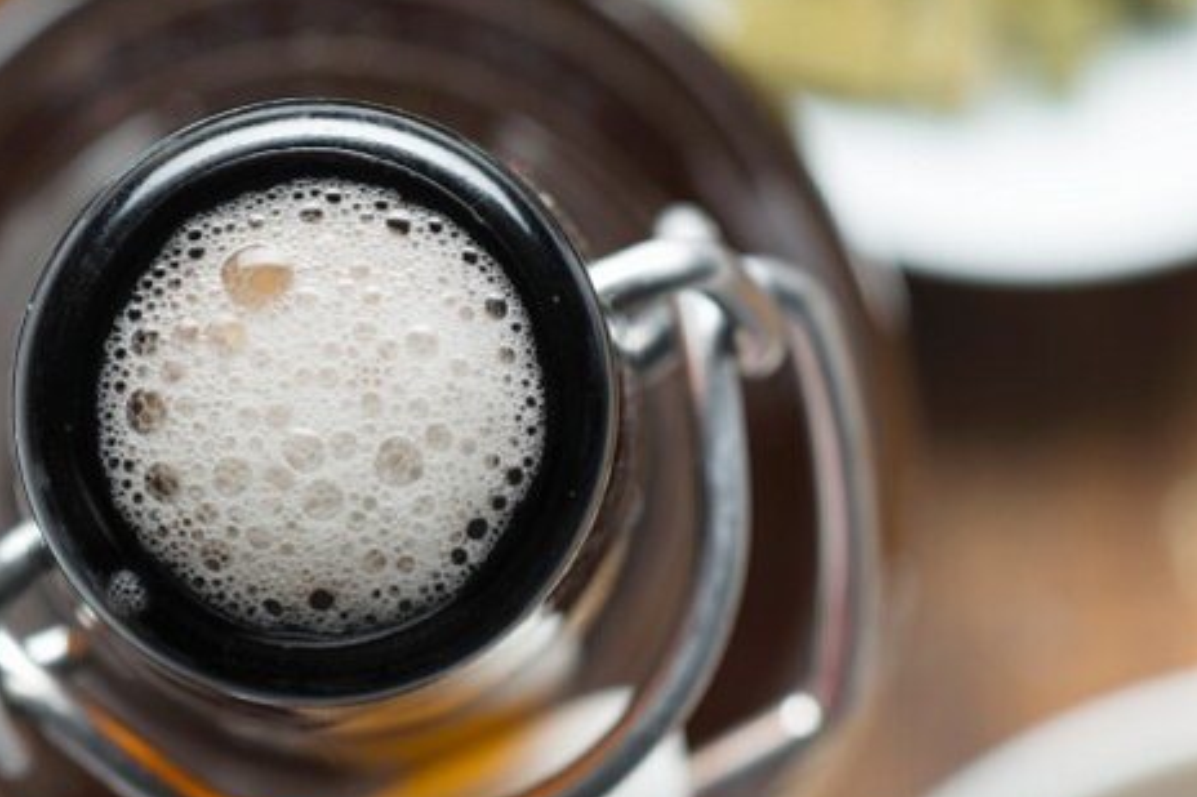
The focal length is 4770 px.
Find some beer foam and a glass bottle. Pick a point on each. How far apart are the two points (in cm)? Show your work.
Beer foam: at (321, 408), depth ≈ 20.9 cm
Glass bottle: at (303, 751), depth ≈ 22.7 cm
Offset across the image ≈ 1.6 cm
Depth offset = 22.7 - 20.9 = 1.8 cm
Total distance = sqrt(offset across the image^2 + depth offset^2) = sqrt(1.6^2 + 1.8^2) = 2.4 cm
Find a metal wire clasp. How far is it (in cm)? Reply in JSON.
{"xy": [728, 772], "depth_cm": 24.9}
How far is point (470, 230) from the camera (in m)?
0.21
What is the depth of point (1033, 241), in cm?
31.3
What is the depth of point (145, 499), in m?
0.21
